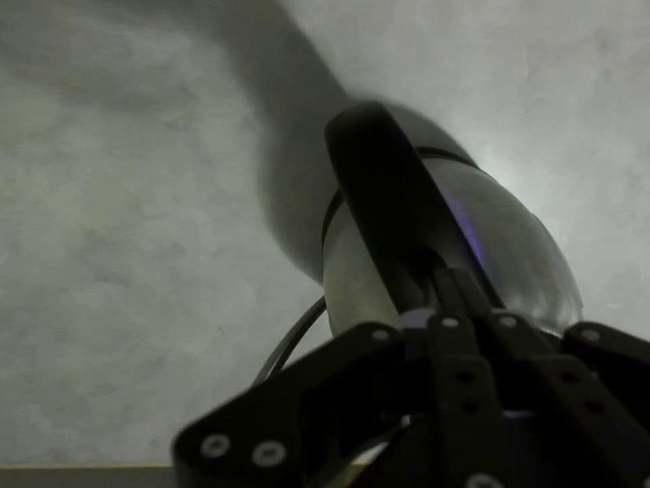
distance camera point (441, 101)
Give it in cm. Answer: 38.4
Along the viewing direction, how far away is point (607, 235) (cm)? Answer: 42.5
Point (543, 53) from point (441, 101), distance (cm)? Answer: 8.5
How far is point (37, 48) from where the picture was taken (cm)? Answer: 37.3
